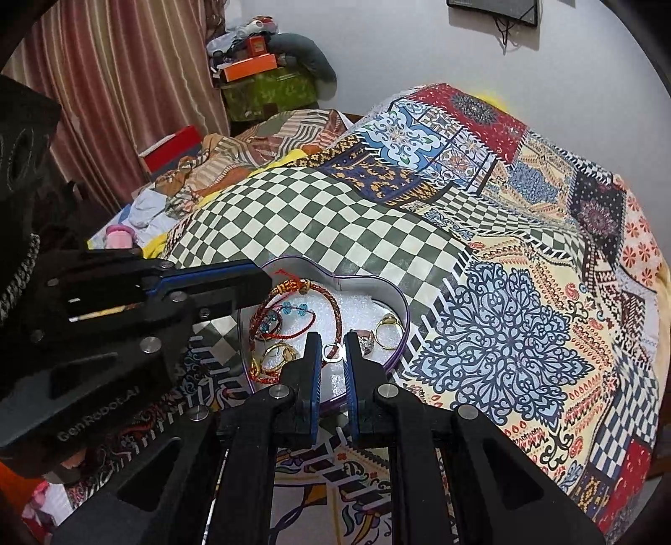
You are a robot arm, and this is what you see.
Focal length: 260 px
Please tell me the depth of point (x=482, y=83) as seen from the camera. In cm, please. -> 76.0 centimetres
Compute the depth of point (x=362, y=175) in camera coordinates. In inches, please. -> 10.5 inches
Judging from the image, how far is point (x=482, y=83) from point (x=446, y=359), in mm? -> 1273 millimetres
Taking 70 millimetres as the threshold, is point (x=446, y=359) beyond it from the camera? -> Yes
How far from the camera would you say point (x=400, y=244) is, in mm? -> 189 millimetres
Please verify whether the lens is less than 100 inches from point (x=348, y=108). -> Yes
